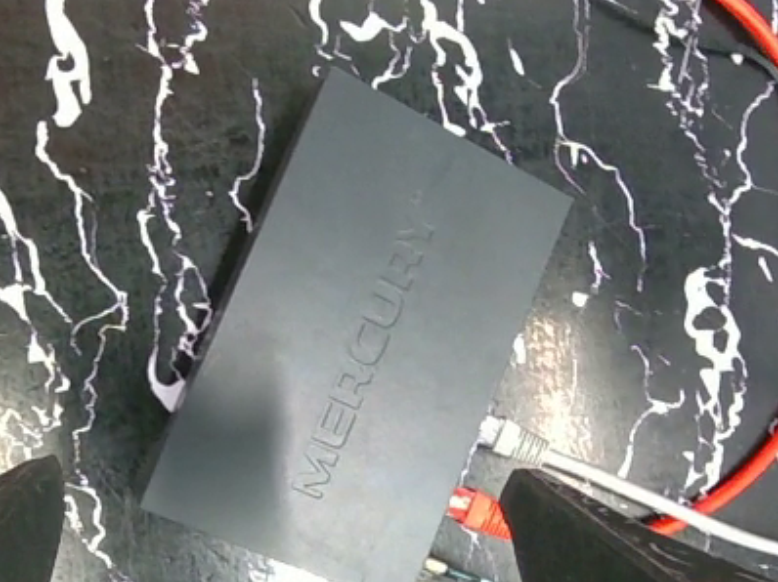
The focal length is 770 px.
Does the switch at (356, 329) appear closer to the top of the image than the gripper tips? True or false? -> True.
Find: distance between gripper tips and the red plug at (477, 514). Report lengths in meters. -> Around 0.147 meters to the red plug at (477, 514).
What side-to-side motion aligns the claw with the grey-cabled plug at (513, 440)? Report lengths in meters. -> I'd say 0.079 meters to the right.
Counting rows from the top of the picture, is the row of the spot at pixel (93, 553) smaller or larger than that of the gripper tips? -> The row number is larger for the spot at pixel (93, 553).
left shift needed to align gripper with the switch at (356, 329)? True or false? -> false
